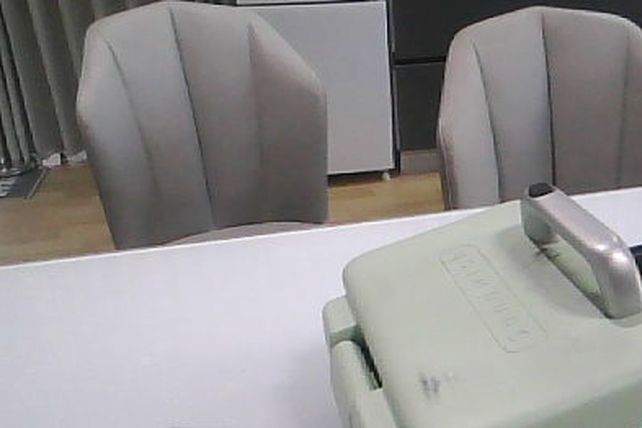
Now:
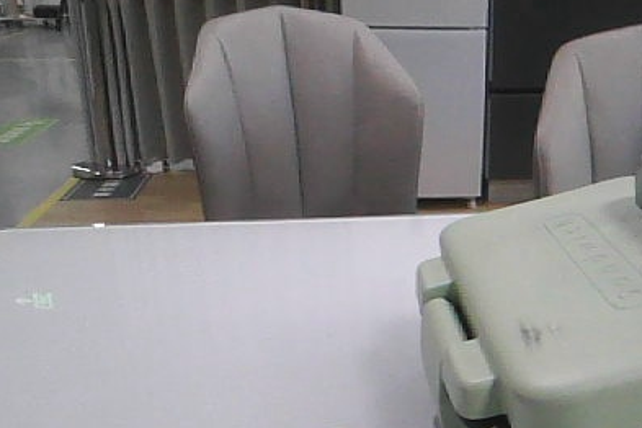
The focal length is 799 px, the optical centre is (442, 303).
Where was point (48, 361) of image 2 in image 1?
out of view
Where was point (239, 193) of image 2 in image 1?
[144, 199]
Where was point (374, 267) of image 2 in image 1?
[285, 290]
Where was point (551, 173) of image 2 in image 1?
[456, 166]
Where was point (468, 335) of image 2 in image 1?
[374, 381]
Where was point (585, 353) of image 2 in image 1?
[479, 402]
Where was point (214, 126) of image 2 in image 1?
[111, 133]
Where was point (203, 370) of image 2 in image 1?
[120, 422]
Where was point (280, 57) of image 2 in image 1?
[173, 55]
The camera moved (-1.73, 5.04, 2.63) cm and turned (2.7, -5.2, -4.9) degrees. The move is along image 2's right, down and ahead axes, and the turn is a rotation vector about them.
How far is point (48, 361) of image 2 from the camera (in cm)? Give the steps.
In image 1: out of view, so can't triangulate
Estimated depth ≈ 59.1 cm
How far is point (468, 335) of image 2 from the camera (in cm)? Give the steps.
In image 1: (374, 381)
Lens distortion: small
Corrected for the turn = (374, 381) rotated by (-2.7, 5.2, 4.9) degrees = (438, 416)
Shift in y = 416 - 335 = 81 px
Pixels from centre = 416 - 303 = 113 px
Depth = (focal length * move down - pixels from centre * move ahead) / shift = (799 * 5.04 - 113 * 2.63) / 81 = (4026.96 - 297.19) / 81 = 3729.77 / 81 = 46.0 cm
